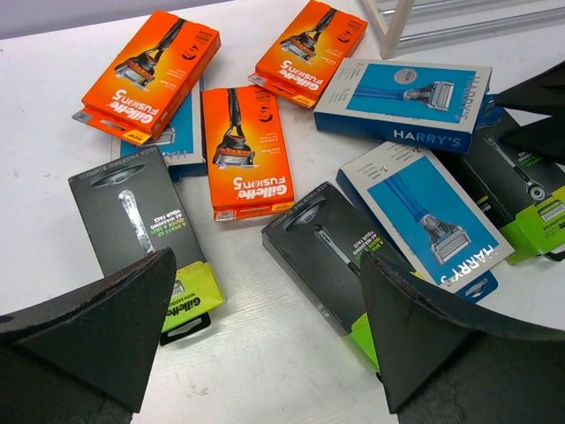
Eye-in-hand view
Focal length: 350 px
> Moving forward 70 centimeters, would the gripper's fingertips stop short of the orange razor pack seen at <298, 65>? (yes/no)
no
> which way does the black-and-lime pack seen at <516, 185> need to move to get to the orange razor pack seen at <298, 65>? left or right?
left
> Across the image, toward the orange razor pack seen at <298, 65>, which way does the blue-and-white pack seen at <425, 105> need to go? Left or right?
left
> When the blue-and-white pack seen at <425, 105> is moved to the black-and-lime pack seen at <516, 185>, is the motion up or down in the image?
down
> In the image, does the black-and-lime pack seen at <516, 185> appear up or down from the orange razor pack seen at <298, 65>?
down
